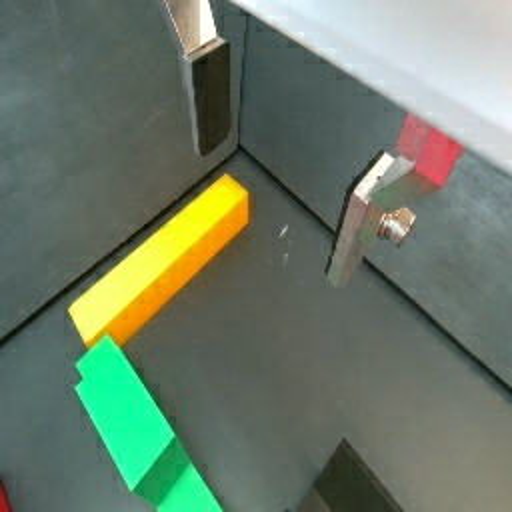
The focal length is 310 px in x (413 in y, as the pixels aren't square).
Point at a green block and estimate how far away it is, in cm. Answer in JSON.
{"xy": [145, 449], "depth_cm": 17.2}
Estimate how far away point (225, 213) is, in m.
0.340
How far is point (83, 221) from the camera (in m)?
0.335
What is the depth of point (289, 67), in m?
0.363
